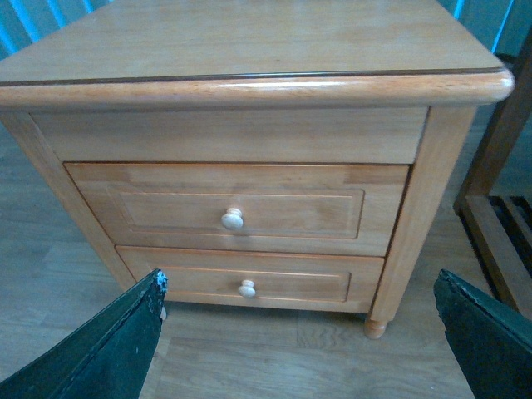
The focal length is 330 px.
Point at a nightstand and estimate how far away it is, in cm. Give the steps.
Pixel: (249, 41)
Edges: (37, 169), (452, 169)
Size in the image = 452 - 37 = 415 px
True size: about 44.3 cm
Distance = focal length * true size / size in the image = 330 * 44.3 / 415 = 35.2 cm
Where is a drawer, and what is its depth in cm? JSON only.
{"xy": [166, 213], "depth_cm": 40.5}
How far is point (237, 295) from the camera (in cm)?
53.2
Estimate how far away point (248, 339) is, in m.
0.627
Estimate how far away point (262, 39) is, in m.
0.334
